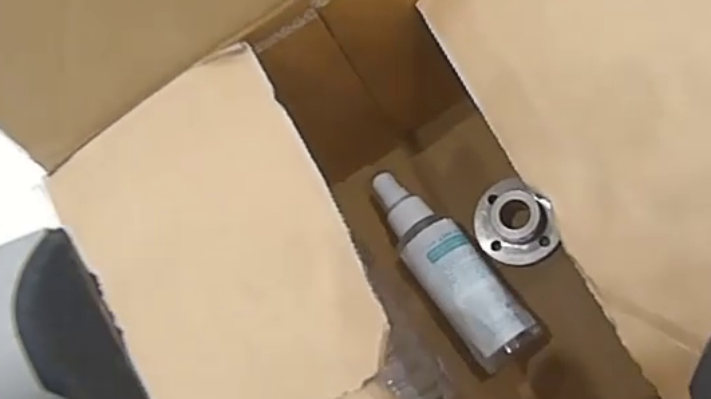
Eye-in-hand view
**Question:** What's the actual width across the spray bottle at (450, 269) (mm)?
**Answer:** 40 millimeters.

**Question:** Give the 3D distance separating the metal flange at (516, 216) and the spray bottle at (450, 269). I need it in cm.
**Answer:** 5.7 centimeters.

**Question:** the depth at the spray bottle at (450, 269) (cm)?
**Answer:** 36.8 centimeters.

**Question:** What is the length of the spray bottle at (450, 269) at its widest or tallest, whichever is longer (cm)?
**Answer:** 14.2 centimeters.

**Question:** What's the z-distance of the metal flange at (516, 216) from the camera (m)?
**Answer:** 0.392 meters.

